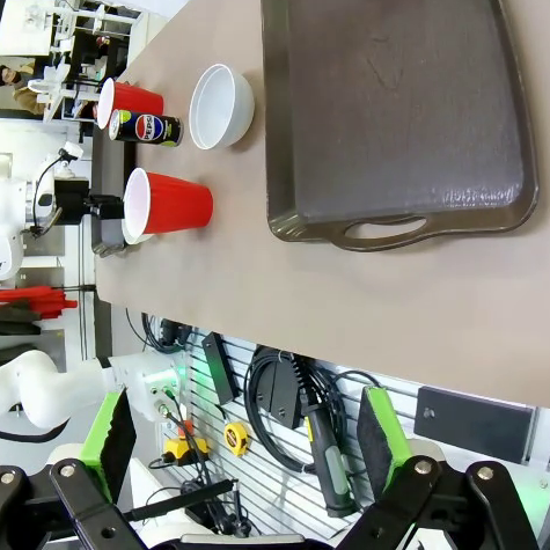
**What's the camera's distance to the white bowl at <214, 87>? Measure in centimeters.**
53.2 centimetres

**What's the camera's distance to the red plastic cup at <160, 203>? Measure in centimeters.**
54.4 centimetres

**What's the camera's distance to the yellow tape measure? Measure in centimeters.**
80.7 centimetres

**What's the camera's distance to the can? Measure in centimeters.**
62.5 centimetres

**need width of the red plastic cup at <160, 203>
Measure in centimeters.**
7.8 centimetres

